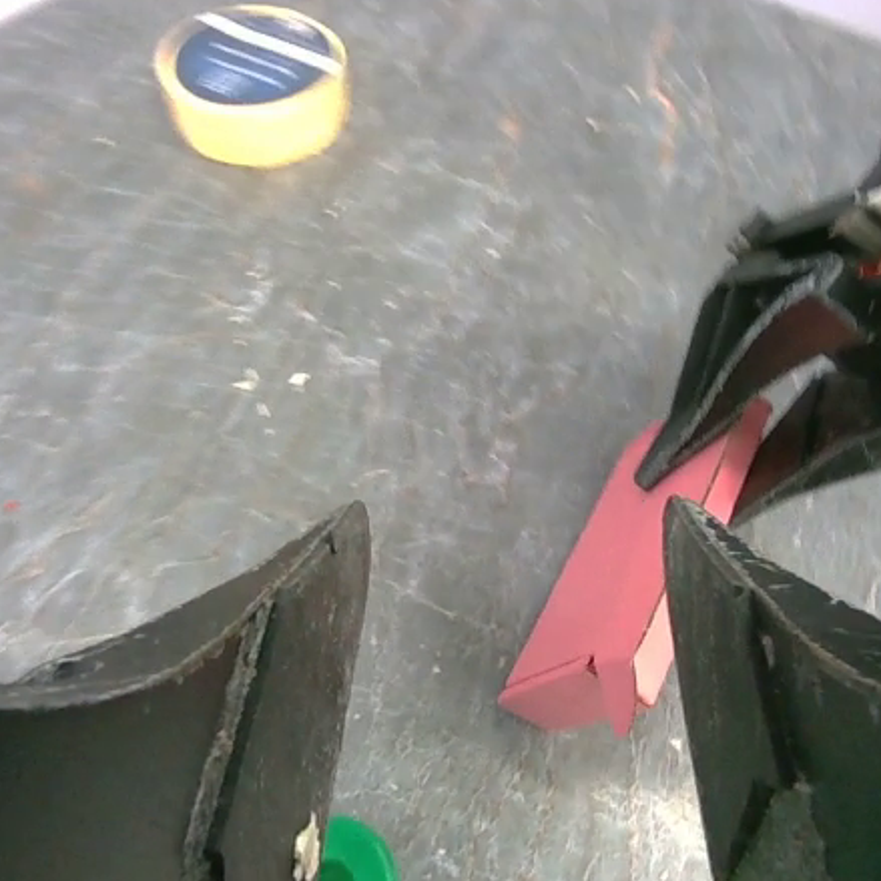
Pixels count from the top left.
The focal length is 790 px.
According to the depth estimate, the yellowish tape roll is 44.7cm from the camera.
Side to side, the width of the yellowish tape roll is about 10.4cm.
